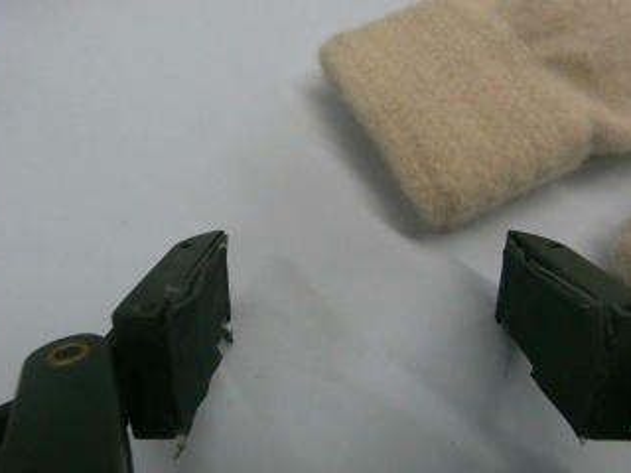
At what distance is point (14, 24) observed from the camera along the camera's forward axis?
17.0 cm

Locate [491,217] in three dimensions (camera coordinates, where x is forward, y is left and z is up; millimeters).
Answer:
(119, -50, 5)

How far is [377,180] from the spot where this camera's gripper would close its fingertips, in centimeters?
2.8

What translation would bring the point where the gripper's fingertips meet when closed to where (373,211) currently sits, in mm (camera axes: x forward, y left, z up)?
(9, -4, 13)

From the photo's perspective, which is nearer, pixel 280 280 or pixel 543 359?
pixel 543 359

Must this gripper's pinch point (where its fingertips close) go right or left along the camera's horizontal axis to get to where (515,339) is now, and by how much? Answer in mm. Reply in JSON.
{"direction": "right", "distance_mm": 32}

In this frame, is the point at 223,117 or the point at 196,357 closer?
the point at 196,357

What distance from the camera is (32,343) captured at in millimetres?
105

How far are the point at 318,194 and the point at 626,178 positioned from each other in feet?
0.30

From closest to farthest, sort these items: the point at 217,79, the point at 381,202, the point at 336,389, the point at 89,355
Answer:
the point at 89,355
the point at 336,389
the point at 381,202
the point at 217,79

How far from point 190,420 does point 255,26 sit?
5.72 inches

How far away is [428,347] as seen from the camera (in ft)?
0.33

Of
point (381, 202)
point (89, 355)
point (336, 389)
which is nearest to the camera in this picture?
point (89, 355)

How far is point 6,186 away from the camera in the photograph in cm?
12.9

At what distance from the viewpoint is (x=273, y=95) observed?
14.5 centimetres

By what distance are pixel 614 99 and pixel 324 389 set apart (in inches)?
4.28

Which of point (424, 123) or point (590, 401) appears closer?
point (590, 401)

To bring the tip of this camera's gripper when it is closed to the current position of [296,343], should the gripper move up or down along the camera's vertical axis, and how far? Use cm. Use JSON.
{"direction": "down", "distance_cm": 1.9}

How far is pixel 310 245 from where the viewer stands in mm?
116

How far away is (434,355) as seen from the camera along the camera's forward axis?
10.1 centimetres

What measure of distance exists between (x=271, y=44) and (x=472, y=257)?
0.348ft

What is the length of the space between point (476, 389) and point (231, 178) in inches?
3.41

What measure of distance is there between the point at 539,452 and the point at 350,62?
11.1cm

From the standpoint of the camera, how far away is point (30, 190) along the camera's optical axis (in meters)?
0.13

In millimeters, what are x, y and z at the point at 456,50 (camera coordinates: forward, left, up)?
(124, -41, 55)

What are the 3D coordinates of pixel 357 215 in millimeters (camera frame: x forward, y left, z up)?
(120, -12, 6)

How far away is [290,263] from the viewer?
11.4cm
